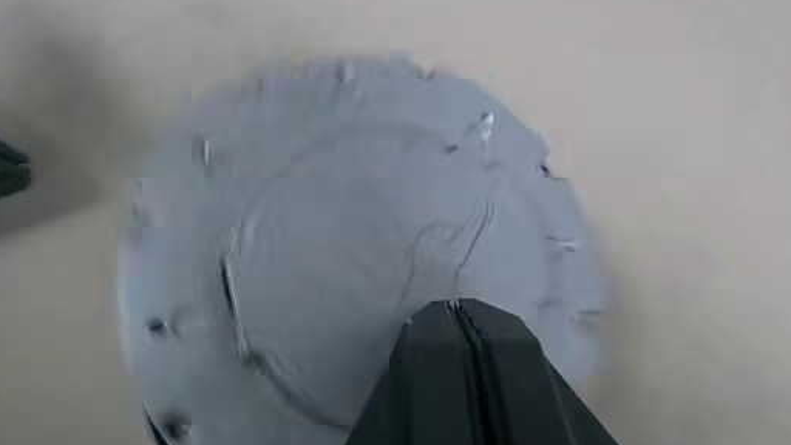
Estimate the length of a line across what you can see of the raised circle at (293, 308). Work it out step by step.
True size: about 8.6 cm
Edges: (144, 411), (541, 140)
Size in pixels = sqrt((541 - 144)^2 + (411 - 140)^2) = 481 px
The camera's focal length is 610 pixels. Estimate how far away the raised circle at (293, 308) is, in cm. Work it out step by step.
Depth = focal length * true size / size in pixels = 610 * 8.6 / 481 = 10.9 cm
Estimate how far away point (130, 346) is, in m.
0.097
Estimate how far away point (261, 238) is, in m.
0.104
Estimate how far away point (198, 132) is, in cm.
11.0
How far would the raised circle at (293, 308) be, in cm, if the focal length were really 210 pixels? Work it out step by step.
Depth = focal length * true size / size in pixels = 210 * 8.6 / 481 = 3.8 cm
